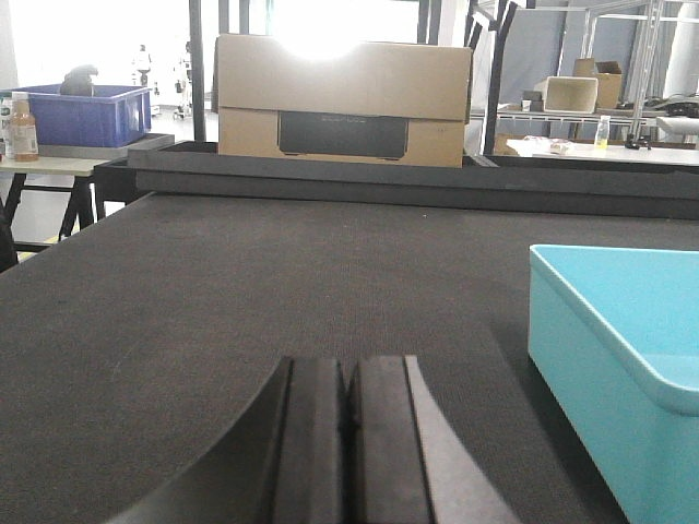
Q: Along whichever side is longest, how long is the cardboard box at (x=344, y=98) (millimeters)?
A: I'd guess 459 millimeters.
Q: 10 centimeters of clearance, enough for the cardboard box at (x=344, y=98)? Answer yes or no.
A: no
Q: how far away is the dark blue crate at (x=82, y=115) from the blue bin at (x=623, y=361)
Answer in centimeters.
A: ~140.6 centimeters
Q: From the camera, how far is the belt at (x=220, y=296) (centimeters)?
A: That's 57.2 centimeters.
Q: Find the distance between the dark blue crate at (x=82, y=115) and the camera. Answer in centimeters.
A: The depth is 139.0 centimeters.
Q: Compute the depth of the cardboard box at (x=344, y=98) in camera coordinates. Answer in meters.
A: Depth: 0.967 meters.
